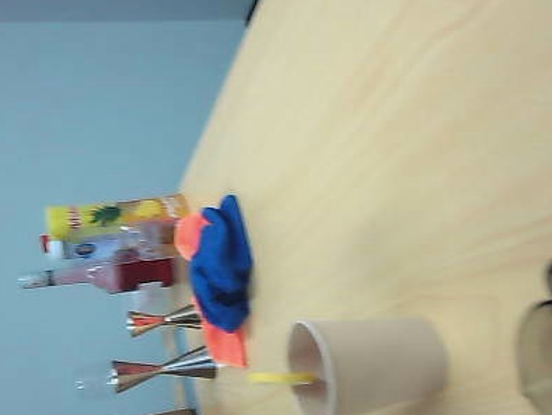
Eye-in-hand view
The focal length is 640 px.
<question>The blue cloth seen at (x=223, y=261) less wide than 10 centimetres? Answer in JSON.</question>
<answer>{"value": true}</answer>
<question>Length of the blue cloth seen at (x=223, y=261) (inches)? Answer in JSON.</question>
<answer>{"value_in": 6.6}</answer>
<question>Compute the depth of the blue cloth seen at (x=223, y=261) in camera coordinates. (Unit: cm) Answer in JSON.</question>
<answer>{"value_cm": 78.9}</answer>
